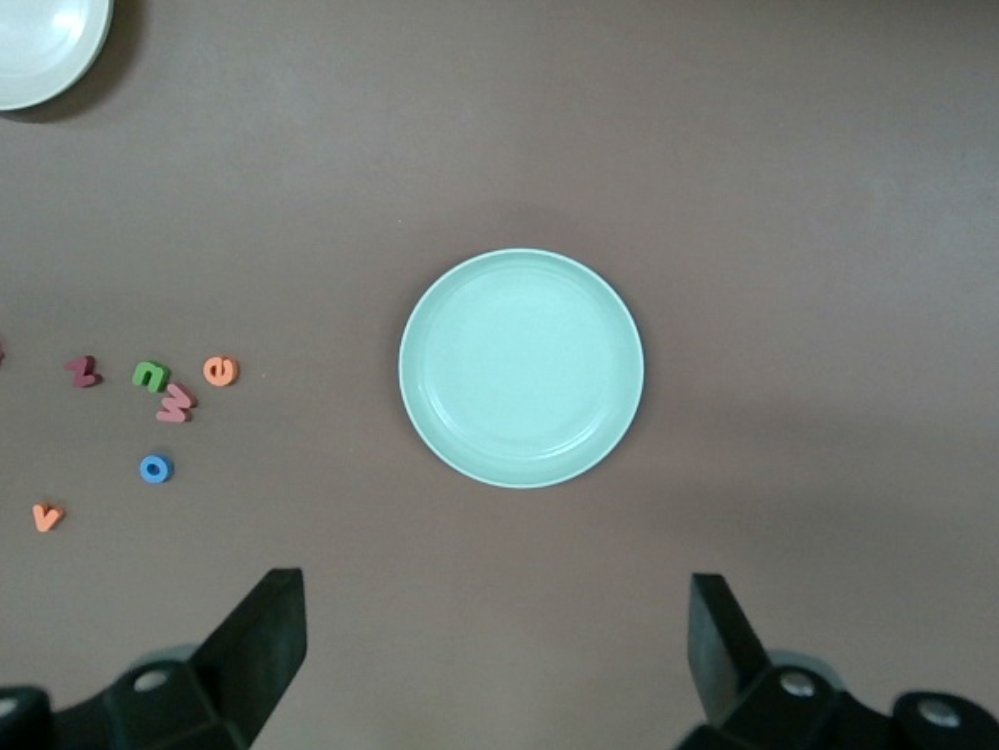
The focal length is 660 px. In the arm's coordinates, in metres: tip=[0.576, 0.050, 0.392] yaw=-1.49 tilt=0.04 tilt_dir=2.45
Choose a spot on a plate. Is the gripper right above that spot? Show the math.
Plate: pixel (520, 354)
Going straight down, the gripper lands at: (542, 353)
Gap right in the image ~ -0.018 m
Gap up in the image ~ -0.001 m
Image right, in the arm's axes = (cos(yaw), sin(yaw)) = (cos(-1.49), sin(-1.49)) = (0.081, -0.997)
Image up, in the arm's axes = (-sin(yaw), cos(yaw)) = (0.997, 0.081)
Move = gap right * image right + gap up * image up = -0.018 * (0.081, -0.997) + (-0.001) * (0.997, 0.081) = (-0.002, 0.018) m
Goal = tip + move = (0.576, 0.050) + (-0.002, 0.018) = (0.574, 0.068) m
Distance to move = sqrt((-0.002)**2 + 0.018**2) = 0.018 m
Lined up (within 0.02 m)? 0.018 < 0.02, so yes
